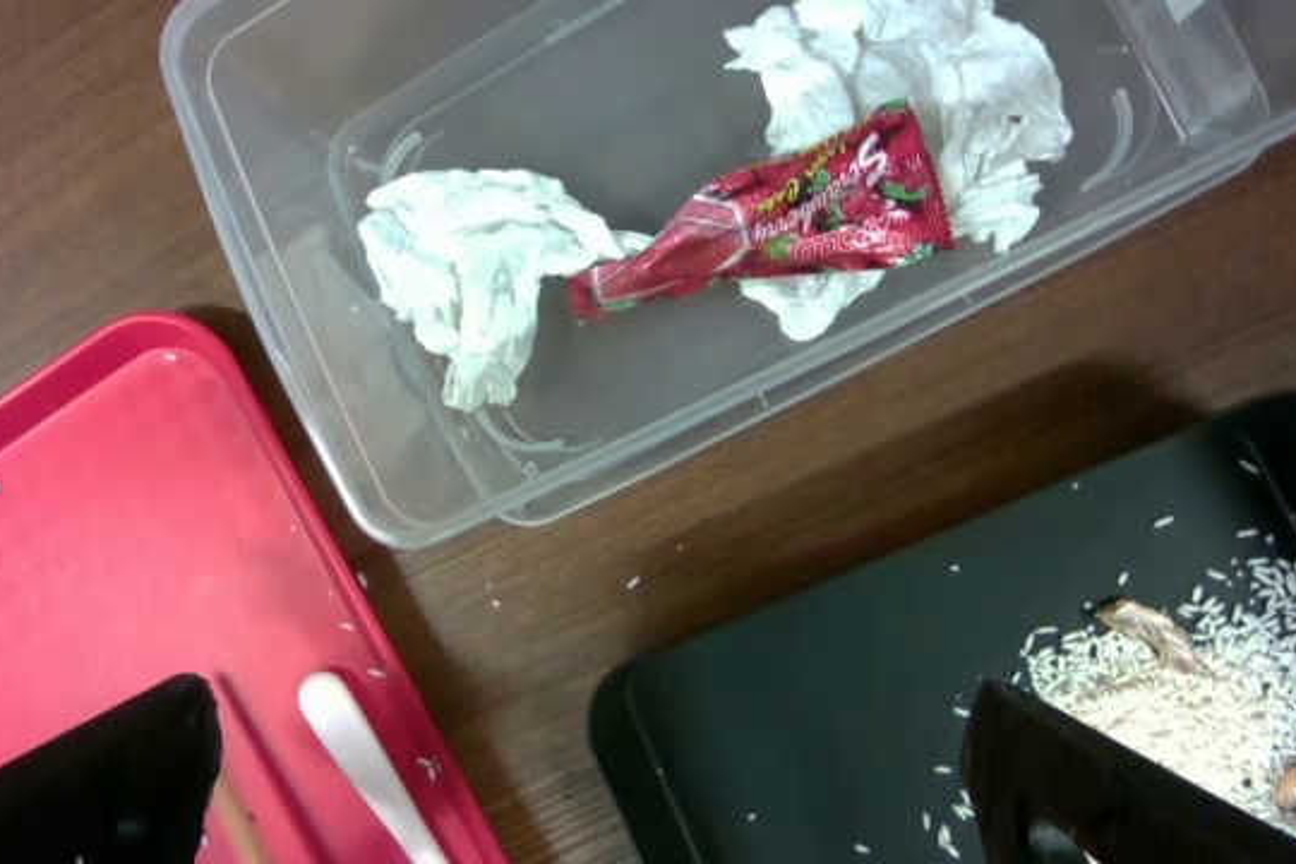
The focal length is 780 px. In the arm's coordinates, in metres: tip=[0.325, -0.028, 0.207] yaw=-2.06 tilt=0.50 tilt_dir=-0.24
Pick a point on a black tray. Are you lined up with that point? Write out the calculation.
Black tray: pixel (776, 730)
Going straight down, the gripper lands at: (666, 547)
Error right in the picture ≈ 0.042 m
Error up in the picture ≈ -0.069 m
Picture right, in the arm's axes = (cos(yaw), sin(yaw)) = (cos(-2.06), sin(-2.06)) = (-0.470, -0.883)
Picture up, in the arm's axes = (-sin(yaw), cos(yaw)) = (0.883, -0.470)
Move = error right * picture right + error up * picture up = 0.042 * (-0.470, -0.883) + (-0.069) * (0.883, -0.470) = (-0.081, -0.005) m
Goal = tip + move = (0.325, -0.028) + (-0.081, -0.005) = (0.244, -0.033) m
Length of the move = sqrt((-0.081)^2 + (-0.005)^2) = 0.081 m
Lined up (within 0.02 m)? 0.081 >= 0.02, so no
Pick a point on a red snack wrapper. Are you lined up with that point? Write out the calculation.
Red snack wrapper: pixel (834, 207)
Going straight down, the gripper lands at: (666, 547)
Error right in the picture ≈ 0.060 m
Error up in the picture ≈ 0.122 m
Picture right, in the arm's axes = (cos(yaw), sin(yaw)) = (cos(-2.06), sin(-2.06)) = (-0.470, -0.883)
Picture up, in the arm's axes = (-sin(yaw), cos(yaw)) = (0.883, -0.470)
Move = error right * picture right + error up * picture up = 0.060 * (-0.470, -0.883) + 0.122 * (0.883, -0.470) = (0.080, -0.110) m
Goal = tip + move = (0.325, -0.028) + (0.080, -0.110) = (0.405, -0.138) m
Length of the move = sqrt(0.080^2 + (-0.110)^2) = 0.136 m
Lined up (within 0.02 m)? 0.136 >= 0.02, so no
